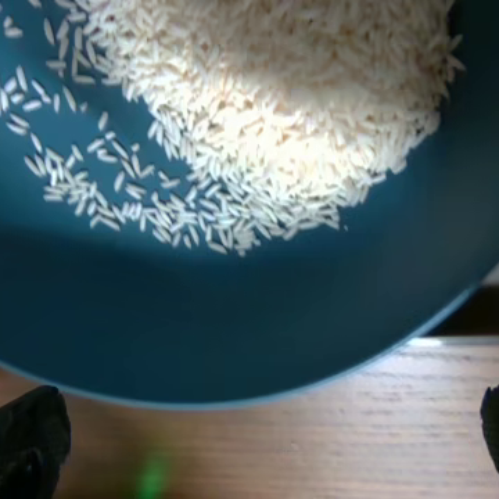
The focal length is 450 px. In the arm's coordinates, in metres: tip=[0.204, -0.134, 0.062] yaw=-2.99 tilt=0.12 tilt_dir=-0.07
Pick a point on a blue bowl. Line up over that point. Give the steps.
Blue bowl: at (147, 325)
Going straight down, the gripper lands at: (291, 281)
Gap right in the picture ~ -0.048 m
Gap up in the picture ~ -0.016 m
Picture right, in the arm's axes = (cos(yaw), sin(yaw)) = (cos(-2.99), sin(-2.99)) = (-0.989, -0.151)
Picture up, in the arm's axes = (-sin(yaw), cos(yaw)) = (0.151, -0.989)
Move = gap right * picture right + gap up * picture up = -0.048 * (-0.989, -0.151) + (-0.016) * (0.151, -0.989) = (0.045, 0.023) m
Goal = tip + move = (0.204, -0.134) + (0.045, 0.023) = (0.249, -0.111) m
Length of the move = sqrt(0.045**2 + 0.023**2) = 0.051 m
Lined up already (within 0.02 m)? 0.051 >= 0.02, so no
